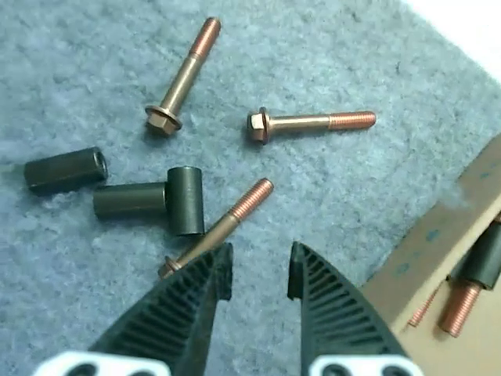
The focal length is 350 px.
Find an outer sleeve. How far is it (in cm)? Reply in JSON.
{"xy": [65, 171], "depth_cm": 17.4}
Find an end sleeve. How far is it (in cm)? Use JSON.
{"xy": [186, 200], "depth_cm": 17.8}
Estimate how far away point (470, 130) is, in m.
0.223
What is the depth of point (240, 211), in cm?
19.0
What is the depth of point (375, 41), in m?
0.224
